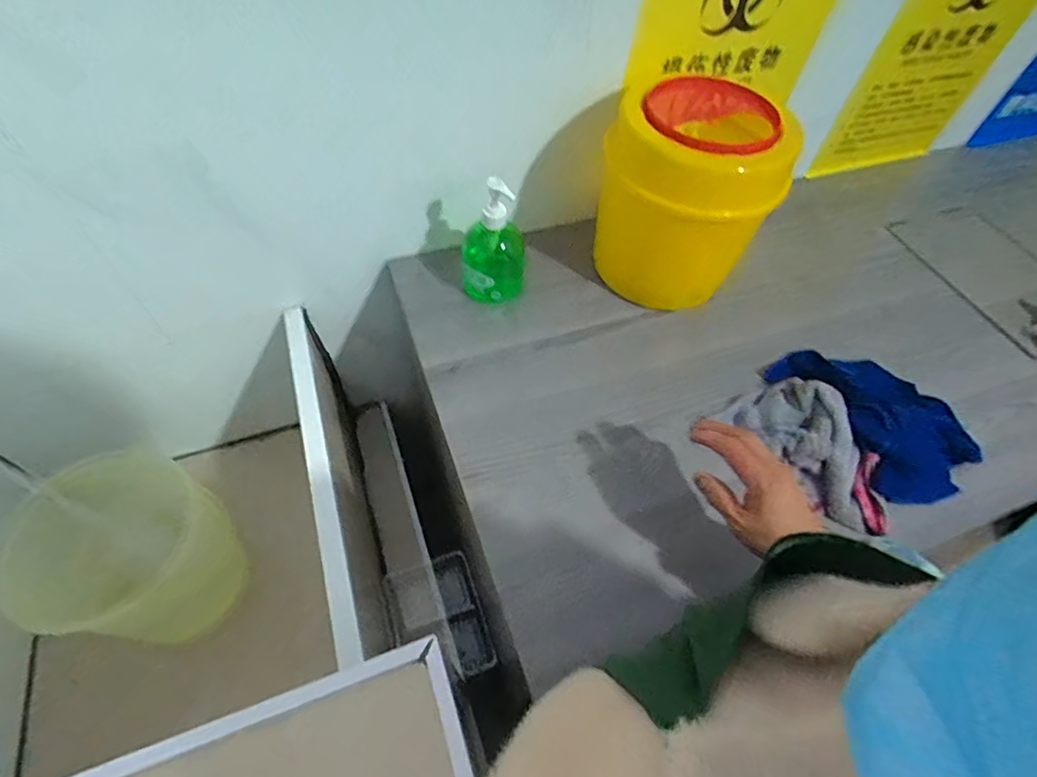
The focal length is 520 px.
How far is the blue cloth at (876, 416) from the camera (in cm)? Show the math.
Edge pixels: (806, 349), (955, 494)
True size ≈ 25.0 cm
Apparent size = √((955 − 806)² + (494 − 349)²) = 208 px
Distance from the camera = focal length × true size ÷ apparent size = 520 × 25.0 ÷ 208 = 62.5 cm
